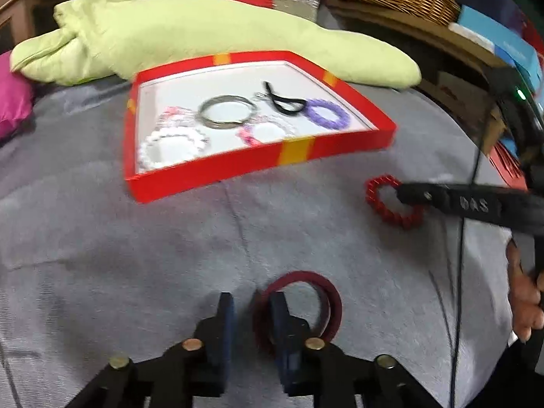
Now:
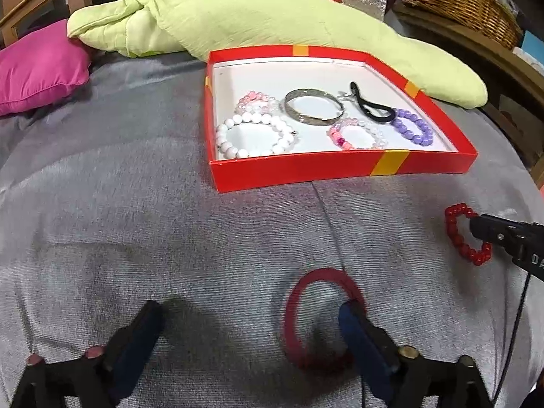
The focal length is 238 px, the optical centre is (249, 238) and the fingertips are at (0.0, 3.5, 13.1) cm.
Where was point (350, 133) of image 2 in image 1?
[260, 130]
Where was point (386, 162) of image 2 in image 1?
[292, 151]
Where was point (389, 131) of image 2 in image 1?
[301, 122]
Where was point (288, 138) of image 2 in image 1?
[198, 145]
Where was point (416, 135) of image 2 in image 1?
[330, 121]
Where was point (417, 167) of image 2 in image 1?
[327, 150]
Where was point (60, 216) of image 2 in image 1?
[14, 244]
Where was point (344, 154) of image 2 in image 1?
[246, 151]
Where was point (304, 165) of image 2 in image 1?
[210, 167]
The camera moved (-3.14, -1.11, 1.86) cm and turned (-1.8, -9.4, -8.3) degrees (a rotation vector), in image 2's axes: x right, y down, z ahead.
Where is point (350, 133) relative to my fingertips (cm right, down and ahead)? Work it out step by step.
Match in image 1: (260, 130)
Lens distortion: too large to triangulate
Depth ~ 18.9 cm
Right of the camera ~ 9.3 cm
Down from the camera ~ -9.7 cm
From the fingertips = (right, down, depth) - fingertips = (9.3, -9.7, 18.9) - (0.0, 3.5, 13.1) = (9.3, -13.2, 5.8) cm
Between the fingers? no
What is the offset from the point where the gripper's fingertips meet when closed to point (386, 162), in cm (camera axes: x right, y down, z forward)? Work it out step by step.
Match in image 1: (292, 151)
Lens distortion: too large to triangulate
Depth ~ 15.3 cm
Right of the camera ~ 10.5 cm
Down from the camera ~ -5.8 cm
From the fingertips = (right, down, depth) - fingertips = (10.5, -5.8, 15.3) - (0.0, 3.5, 13.1) = (10.5, -9.3, 2.2) cm
Between the fingers? no
